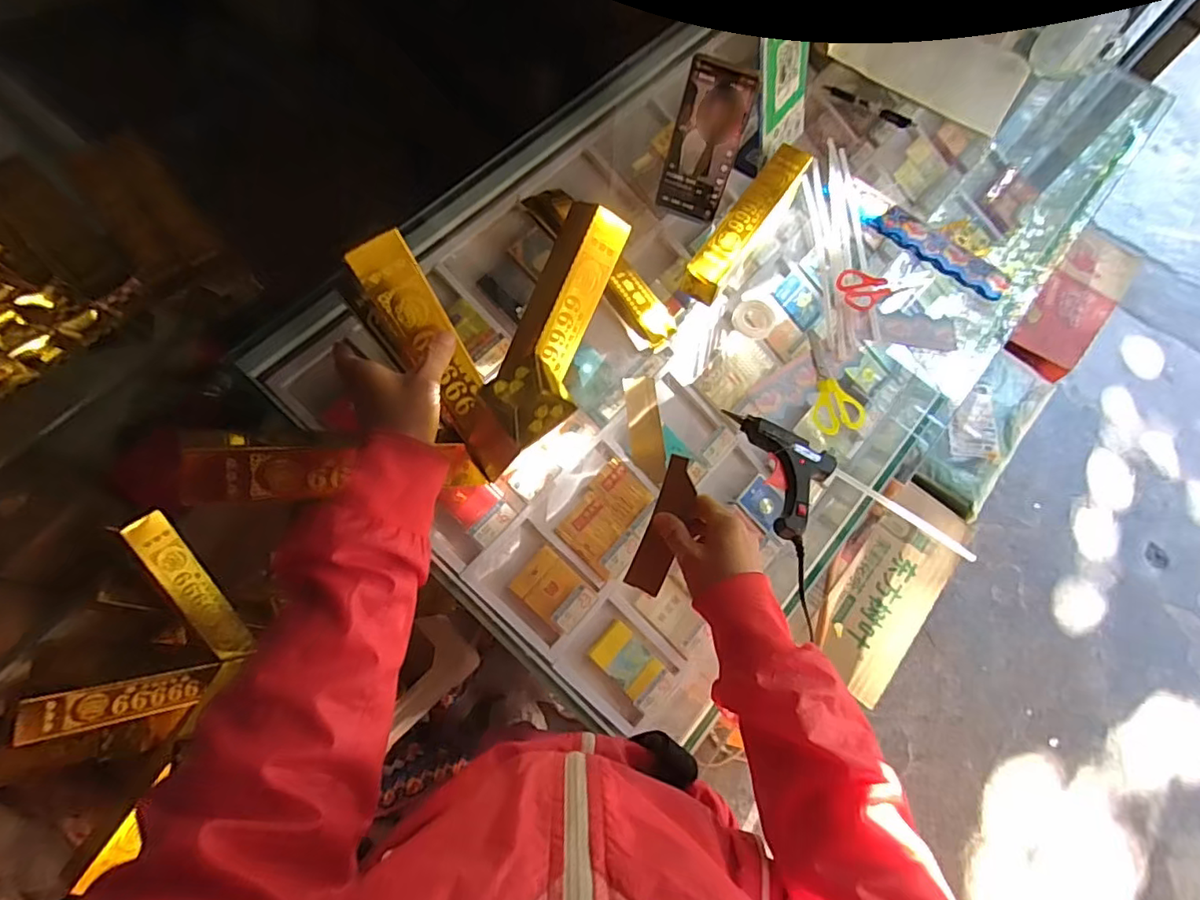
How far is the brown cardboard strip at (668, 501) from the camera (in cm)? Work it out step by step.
Edge pixels: (687, 458), (637, 589)
Real size across the line of sight ≈ 12.0 cm
Size in pixels = √((687 − 637)² + (589 − 458)²) = 140 px
Focal length ≈ 560 px
Depth = focal length × real size ÷ size in pixels = 560 × 12.0 ÷ 140 = 48.0 cm
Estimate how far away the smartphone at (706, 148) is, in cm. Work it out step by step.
Edge pixels: (728, 63), (685, 217)
Real size across the line of sight ≈ 17.8 cm
Size in pixels = √((728 − 685)² + (217 − 63)²) = 160 px
Depth = focal length × real size ÷ size in pixels = 560 × 17.8 ÷ 160 = 62.3 cm
